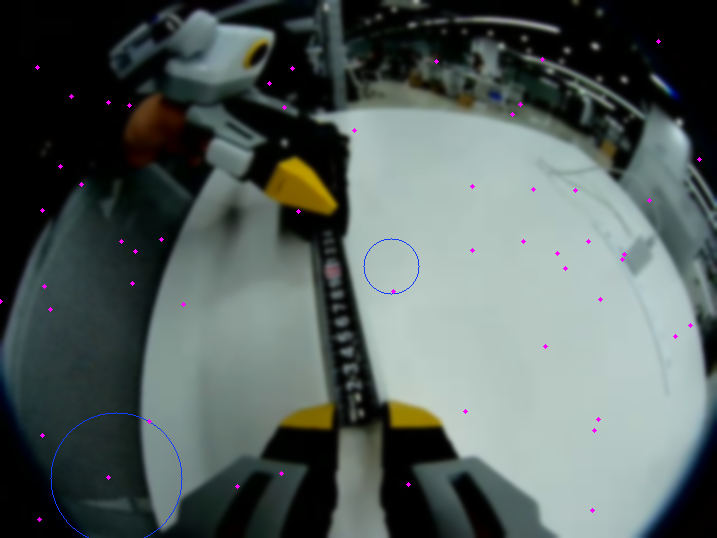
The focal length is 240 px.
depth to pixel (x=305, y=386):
131 millimetres
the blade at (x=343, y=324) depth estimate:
128 millimetres
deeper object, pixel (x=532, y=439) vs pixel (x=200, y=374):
pixel (x=200, y=374)
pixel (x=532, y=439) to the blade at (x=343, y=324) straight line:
145 millimetres
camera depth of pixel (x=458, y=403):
118 millimetres
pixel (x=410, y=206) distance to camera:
211 millimetres
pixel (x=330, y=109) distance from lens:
788 millimetres
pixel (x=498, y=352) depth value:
132 millimetres
